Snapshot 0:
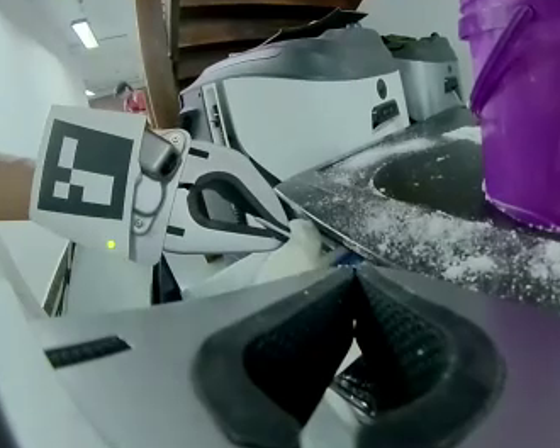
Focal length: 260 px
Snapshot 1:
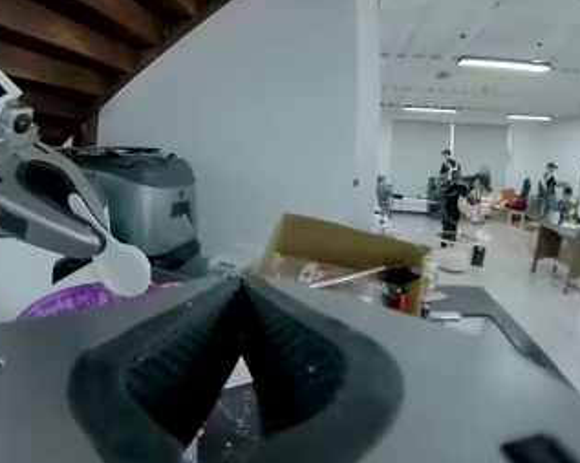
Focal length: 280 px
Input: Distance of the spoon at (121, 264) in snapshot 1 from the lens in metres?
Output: Close to 0.199 m.
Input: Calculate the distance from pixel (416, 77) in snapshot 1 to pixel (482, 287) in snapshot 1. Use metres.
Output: Approximately 3.531 m.
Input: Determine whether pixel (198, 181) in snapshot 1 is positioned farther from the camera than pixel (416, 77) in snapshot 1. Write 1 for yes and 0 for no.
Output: 0
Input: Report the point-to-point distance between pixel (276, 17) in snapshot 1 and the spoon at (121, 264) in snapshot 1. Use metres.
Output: That's roughly 1.526 m.
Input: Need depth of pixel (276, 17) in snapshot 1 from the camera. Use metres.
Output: Around 1.186 m.
